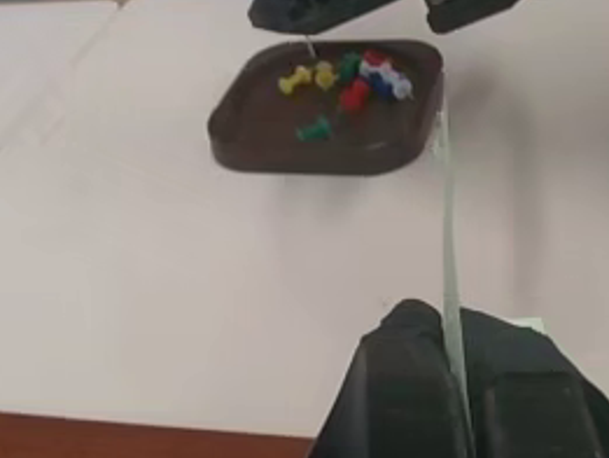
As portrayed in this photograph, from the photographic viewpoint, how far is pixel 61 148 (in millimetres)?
412

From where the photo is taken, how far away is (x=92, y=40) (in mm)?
504

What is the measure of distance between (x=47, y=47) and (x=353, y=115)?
21.4cm

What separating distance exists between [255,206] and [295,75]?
3.01 inches

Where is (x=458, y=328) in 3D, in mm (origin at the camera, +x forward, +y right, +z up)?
(87, 15, -10)

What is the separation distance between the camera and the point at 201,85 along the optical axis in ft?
1.448

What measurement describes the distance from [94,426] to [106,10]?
0.340m

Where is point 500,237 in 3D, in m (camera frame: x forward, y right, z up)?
(0.309, 0.067, -0.003)

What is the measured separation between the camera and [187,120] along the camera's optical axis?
41.5 cm

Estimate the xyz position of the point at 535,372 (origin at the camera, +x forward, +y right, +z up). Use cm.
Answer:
(7.5, 1.9, -1.2)

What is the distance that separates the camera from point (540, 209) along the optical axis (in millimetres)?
318

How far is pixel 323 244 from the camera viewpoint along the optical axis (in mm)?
323

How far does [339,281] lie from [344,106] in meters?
0.097

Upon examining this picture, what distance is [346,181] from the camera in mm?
355

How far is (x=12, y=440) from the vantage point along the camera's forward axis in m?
0.251

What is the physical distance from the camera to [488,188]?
0.333 metres
